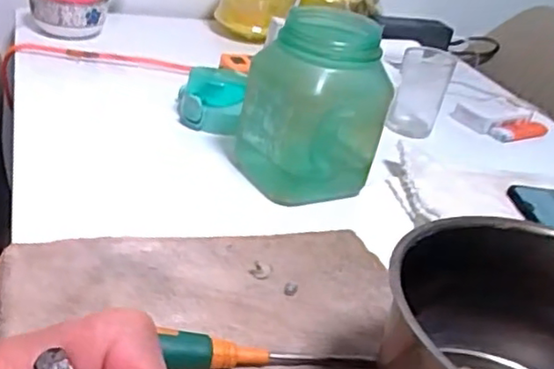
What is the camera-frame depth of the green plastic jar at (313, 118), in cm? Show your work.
Edge pixels: (313, 7), (313, 204)
Real span parallel to the image plane: about 17.7 cm
Span in pixels = 204 - 7 = 197 px
Focal length: about 640 px
Distance = focal length * real span / span in pixels = 640 * 17.7 / 197 = 57.5 cm
